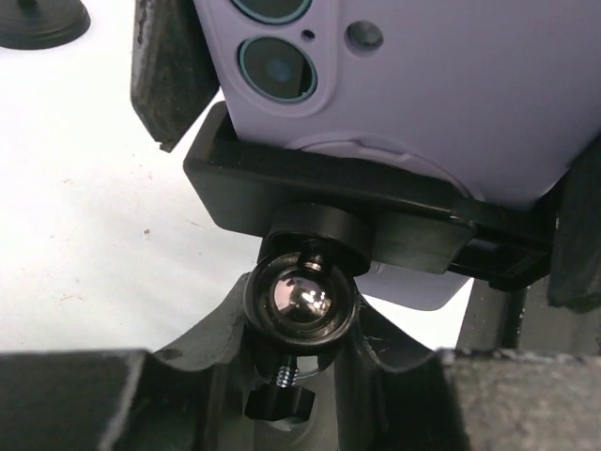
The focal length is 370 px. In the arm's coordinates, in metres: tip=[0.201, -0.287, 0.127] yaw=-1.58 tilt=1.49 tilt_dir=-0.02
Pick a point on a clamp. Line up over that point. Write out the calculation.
Clamp: pixel (319, 194)
Going straight down, the gripper lands at: (299, 272)
Error right in the image ≈ -0.002 m
Error up in the image ≈ -0.012 m (measured parallel to the ground, though from here the point appears above the landing spot)
Image right, in the arm's axes = (cos(yaw), sin(yaw)) = (cos(-1.58), sin(-1.58)) = (-0.009, -1.000)
Image up, in the arm's axes = (-sin(yaw), cos(yaw)) = (1.000, -0.009)
Move = error right · image right + error up · image up = -0.002 · (-0.009, -1.000) + (-0.012) · (1.000, -0.009) = (-0.012, 0.002) m
Target = tip + move = (0.201, -0.287) + (-0.012, 0.002) = (0.189, -0.285) m
Length of the move = √((-0.012)² + 0.002²) = 0.012 m
Lined up to begin with (within 0.02 m)? 0.012 < 0.02, so yes
